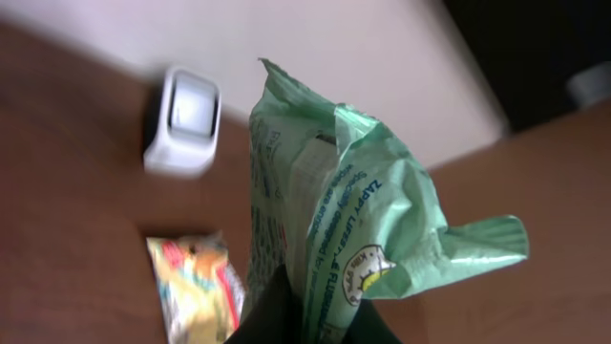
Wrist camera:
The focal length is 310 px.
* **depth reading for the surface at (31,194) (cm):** 32.9
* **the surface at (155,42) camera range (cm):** 43.6
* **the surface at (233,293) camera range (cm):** 38.8
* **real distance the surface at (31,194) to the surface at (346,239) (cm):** 40.2
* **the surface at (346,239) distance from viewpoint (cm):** 6.6
